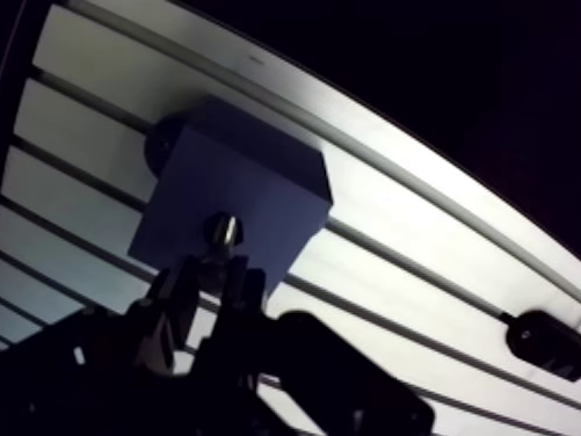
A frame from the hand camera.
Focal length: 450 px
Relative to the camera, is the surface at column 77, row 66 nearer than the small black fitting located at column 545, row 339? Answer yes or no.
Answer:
Yes.
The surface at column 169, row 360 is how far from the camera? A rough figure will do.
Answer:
14 cm.
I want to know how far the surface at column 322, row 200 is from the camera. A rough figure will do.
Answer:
20 cm.
